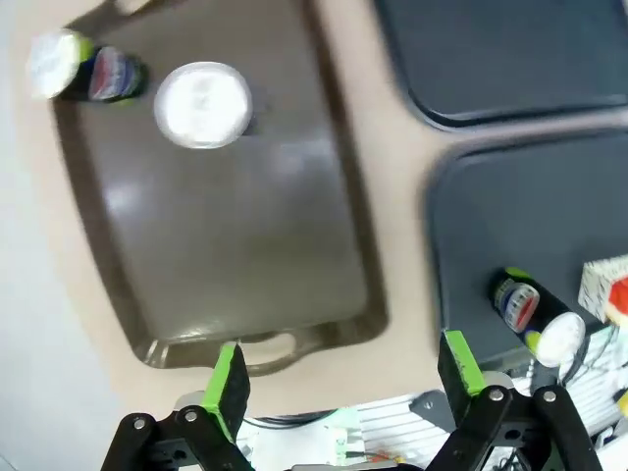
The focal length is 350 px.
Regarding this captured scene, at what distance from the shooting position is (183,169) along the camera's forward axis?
313 millimetres

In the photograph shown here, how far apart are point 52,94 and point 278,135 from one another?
19.5cm

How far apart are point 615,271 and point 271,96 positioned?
434mm

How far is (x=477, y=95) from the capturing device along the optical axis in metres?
0.29

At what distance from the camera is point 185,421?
0.09 meters

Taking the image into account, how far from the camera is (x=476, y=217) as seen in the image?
13.04 inches

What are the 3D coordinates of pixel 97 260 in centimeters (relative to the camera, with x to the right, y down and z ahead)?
(-23.5, 0.8, 32.3)

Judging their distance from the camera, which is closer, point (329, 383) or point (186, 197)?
point (186, 197)

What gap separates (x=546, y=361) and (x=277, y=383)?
0.29 metres

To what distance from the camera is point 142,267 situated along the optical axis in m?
0.35

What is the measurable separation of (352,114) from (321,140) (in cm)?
3.7

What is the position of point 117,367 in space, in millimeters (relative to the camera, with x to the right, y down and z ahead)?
(-269, 151, 399)

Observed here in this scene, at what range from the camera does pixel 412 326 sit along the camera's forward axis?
14.76 inches

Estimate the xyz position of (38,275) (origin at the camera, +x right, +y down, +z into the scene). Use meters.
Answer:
(-0.362, 0.028, 0.354)

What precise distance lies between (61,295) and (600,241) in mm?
677

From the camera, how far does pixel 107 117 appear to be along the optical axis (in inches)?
11.52

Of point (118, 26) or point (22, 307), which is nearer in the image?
point (118, 26)

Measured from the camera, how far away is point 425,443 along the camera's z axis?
0.65 meters

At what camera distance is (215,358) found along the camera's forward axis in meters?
0.37

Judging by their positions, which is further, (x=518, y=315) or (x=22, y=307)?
(x=22, y=307)

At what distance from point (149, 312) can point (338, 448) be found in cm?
42.3
